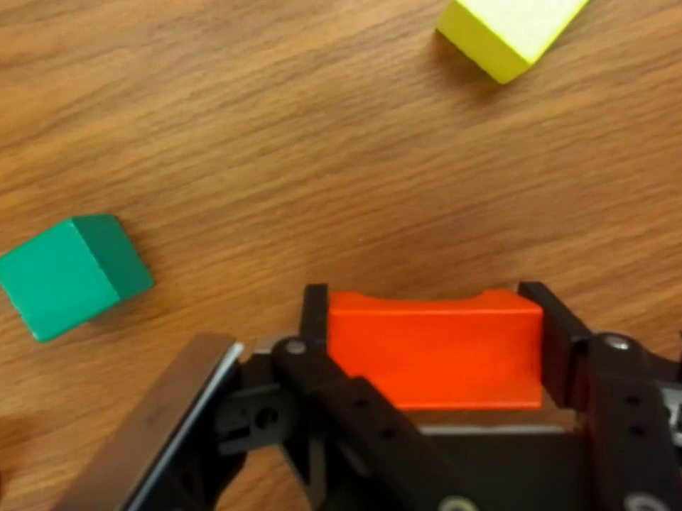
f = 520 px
The distance from the green cube at pixel (60, 281) to the orange rectangular block at pixel (436, 355) is 109 mm.
From where the picture was taken, the green cube at pixel (60, 281) is about 151 mm away.
Along the camera's viewing axis, the spot at (182, 29) is 173 mm out.
The distance from the camera to the spot at (96, 111) is 178 mm.
